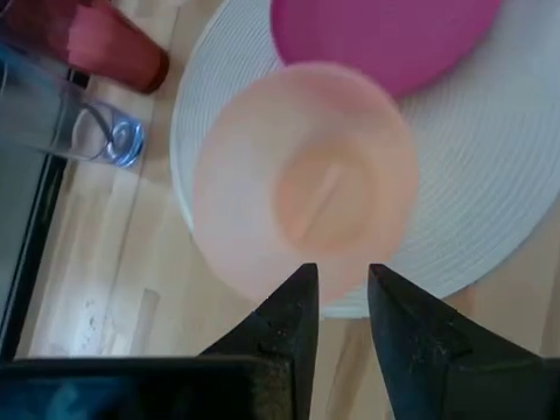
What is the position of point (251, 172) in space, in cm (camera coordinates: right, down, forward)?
(-2.4, -3.3, 32.9)

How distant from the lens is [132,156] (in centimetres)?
43.7

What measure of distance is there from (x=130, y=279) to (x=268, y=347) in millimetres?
393

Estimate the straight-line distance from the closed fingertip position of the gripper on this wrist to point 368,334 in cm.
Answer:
19.8

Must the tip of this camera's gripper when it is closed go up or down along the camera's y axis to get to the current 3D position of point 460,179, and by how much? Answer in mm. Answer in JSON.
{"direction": "up", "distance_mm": 43}

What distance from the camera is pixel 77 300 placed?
0.454 meters

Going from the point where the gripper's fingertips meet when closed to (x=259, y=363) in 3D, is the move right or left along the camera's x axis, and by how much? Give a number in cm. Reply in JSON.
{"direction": "left", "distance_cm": 2.0}

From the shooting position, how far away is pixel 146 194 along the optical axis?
0.425 meters

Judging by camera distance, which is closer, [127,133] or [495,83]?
[495,83]

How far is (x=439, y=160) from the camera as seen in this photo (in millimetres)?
277

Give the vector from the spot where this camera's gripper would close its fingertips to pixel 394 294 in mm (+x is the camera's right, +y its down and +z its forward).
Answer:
(7, -1, -27)

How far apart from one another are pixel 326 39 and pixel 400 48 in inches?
2.73

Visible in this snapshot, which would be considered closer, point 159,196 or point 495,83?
point 495,83

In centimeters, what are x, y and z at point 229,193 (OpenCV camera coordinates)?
(-4.1, -1.4, 31.7)

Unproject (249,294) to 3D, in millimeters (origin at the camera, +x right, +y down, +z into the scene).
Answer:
(-22, 61, 273)

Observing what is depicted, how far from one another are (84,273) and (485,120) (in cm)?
44.4

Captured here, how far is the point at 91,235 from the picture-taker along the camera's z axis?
0.459m

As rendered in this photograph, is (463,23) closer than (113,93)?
Yes

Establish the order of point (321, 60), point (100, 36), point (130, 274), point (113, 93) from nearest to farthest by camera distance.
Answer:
point (321, 60) → point (100, 36) → point (130, 274) → point (113, 93)

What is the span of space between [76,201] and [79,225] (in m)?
0.033

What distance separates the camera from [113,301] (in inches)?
16.69

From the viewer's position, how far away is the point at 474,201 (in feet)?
0.855

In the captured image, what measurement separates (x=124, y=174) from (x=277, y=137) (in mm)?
217

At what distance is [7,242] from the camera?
53.5cm

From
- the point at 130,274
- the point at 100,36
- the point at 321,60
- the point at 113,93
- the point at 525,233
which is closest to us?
the point at 525,233

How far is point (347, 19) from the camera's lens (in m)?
0.327

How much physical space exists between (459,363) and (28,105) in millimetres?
384
